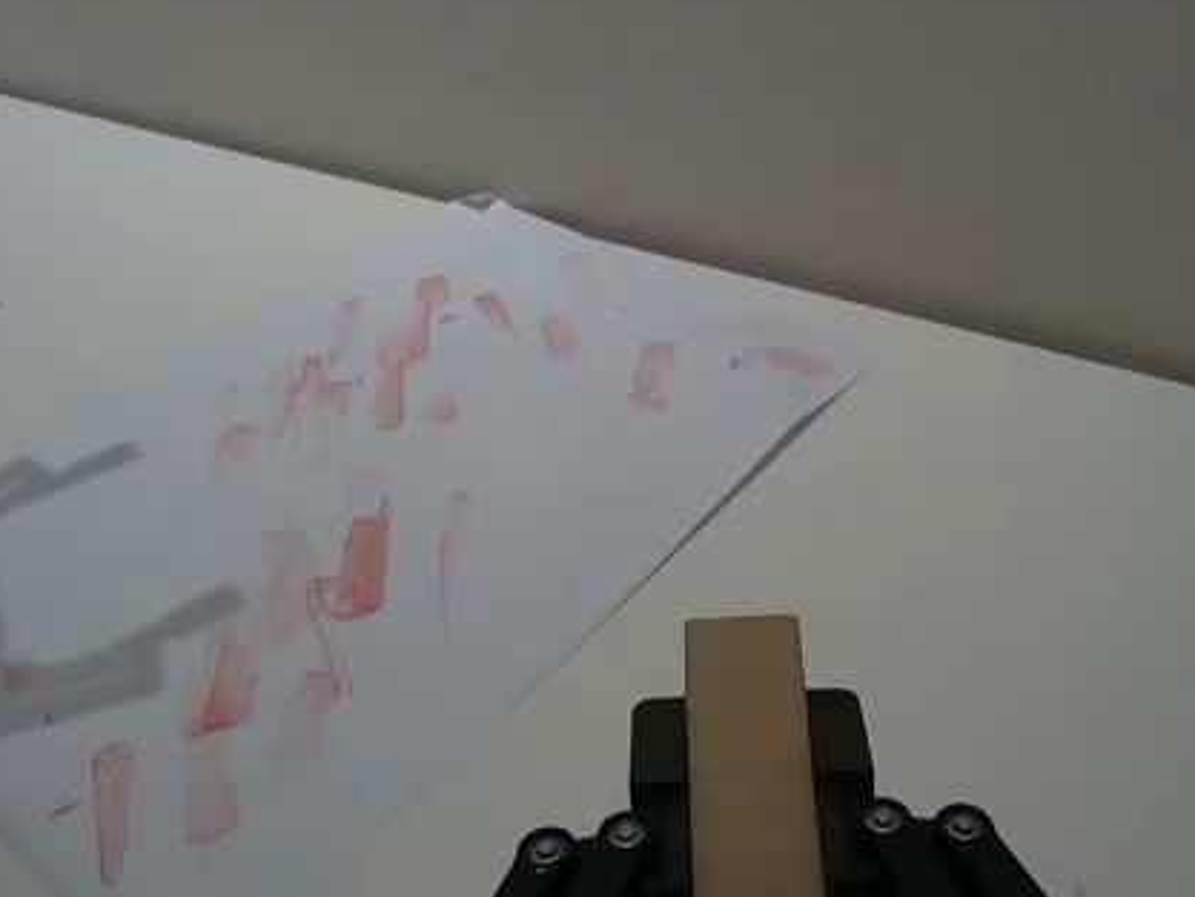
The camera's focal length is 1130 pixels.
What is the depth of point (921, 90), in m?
0.40
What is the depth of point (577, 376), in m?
0.43
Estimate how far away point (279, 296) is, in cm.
46.4
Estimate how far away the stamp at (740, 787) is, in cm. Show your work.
Real size ≈ 1.8 cm
Edge pixels: (687, 790), (819, 784)
Size in pixels = √((819 − 687)² + (790 − 784)²) = 132 px
Depth = focal length × real size / size in pixels = 1130 × 1.8 / 132 = 15.4 cm
